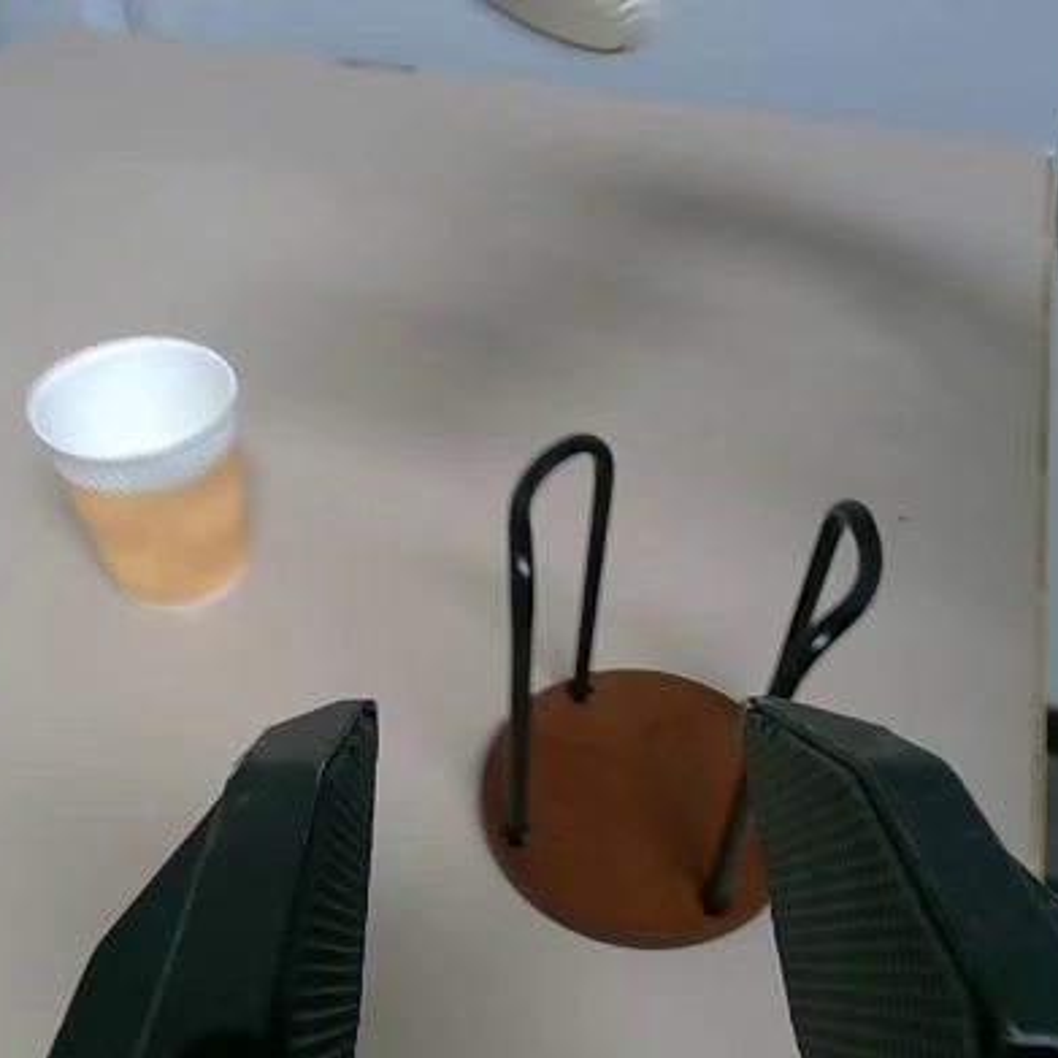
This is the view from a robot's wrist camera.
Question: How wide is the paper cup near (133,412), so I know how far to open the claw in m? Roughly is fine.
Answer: approximately 0.06 metres

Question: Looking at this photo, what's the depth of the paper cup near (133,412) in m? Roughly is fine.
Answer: approximately 0.39 metres

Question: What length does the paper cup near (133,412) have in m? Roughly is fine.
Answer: approximately 0.10 metres

